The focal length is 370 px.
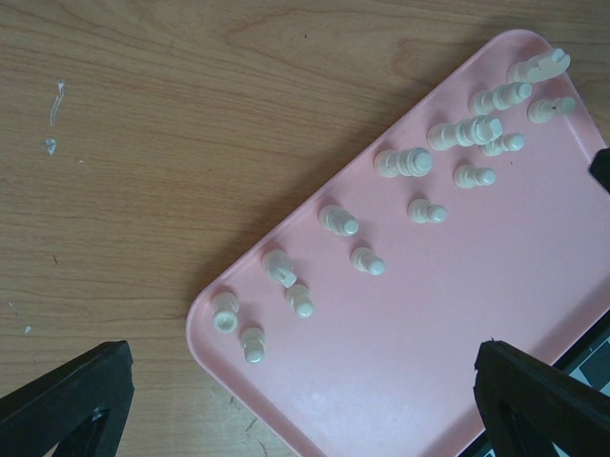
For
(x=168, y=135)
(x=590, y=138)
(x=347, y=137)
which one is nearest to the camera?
(x=168, y=135)

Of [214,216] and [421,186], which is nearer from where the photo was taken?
[214,216]

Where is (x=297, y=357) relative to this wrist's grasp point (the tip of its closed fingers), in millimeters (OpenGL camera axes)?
(-3, -51, -155)

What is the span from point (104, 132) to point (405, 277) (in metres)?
0.210

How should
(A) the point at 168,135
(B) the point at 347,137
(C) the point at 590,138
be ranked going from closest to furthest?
(A) the point at 168,135, (B) the point at 347,137, (C) the point at 590,138

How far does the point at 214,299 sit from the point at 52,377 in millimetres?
157

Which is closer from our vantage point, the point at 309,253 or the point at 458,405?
the point at 309,253

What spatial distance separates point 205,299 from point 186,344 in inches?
1.36

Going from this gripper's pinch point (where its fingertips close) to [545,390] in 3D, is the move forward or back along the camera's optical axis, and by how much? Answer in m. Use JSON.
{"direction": "back", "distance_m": 0.027}

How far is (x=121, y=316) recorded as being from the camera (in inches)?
8.84

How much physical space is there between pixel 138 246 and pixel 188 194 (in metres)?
0.042

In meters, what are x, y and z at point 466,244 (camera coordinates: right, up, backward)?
(0.118, -0.010, -0.265)

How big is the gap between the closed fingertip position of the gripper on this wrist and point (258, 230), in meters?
0.147

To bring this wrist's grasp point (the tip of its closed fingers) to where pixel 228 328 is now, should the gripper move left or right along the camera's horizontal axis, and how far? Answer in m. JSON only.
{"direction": "left", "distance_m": 0.041}

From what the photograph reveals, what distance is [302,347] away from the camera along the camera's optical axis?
25.0 centimetres

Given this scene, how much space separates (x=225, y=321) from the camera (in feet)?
0.677

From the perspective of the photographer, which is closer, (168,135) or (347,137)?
(168,135)

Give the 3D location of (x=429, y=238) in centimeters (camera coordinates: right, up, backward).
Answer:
(8.9, -0.6, -25.8)

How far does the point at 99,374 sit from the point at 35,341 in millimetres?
178

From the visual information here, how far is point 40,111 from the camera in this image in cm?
20.2

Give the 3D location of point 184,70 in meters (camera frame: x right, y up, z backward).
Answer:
(-0.068, 0.092, -0.214)

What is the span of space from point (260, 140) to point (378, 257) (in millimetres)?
102

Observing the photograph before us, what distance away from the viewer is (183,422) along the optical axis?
24.1 cm

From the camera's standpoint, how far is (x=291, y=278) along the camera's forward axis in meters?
0.207

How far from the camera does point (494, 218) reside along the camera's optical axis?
267 millimetres

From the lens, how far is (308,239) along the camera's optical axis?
0.787 ft

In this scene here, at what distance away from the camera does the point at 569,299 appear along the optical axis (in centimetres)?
29.1
